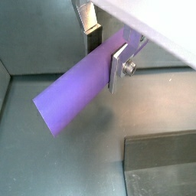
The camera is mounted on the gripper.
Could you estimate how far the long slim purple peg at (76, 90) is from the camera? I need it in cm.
12
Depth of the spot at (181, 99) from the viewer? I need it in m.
0.24
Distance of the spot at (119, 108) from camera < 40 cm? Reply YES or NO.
YES.
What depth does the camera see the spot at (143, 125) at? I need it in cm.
22
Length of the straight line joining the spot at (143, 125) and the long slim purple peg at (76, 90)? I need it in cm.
15
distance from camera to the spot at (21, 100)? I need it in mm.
227
